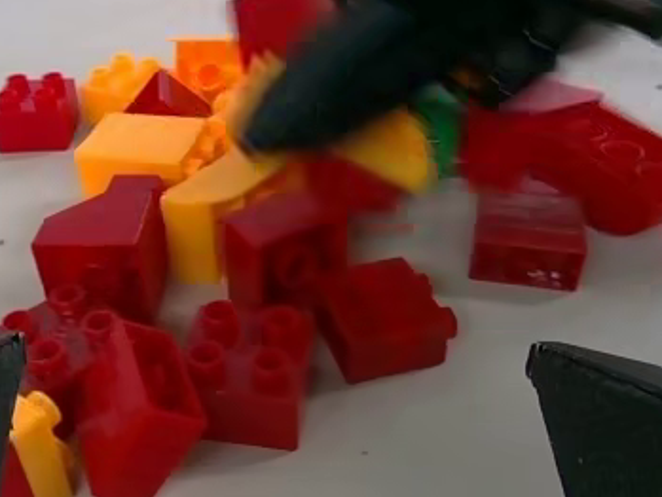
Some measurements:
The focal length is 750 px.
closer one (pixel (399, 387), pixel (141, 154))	Pixel (399, 387)
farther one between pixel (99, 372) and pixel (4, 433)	Pixel (99, 372)
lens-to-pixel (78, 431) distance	15.9 cm
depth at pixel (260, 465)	17.2 cm
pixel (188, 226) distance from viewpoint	21.9 cm
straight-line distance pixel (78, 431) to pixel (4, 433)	7.4 cm
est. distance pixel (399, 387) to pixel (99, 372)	7.7 cm
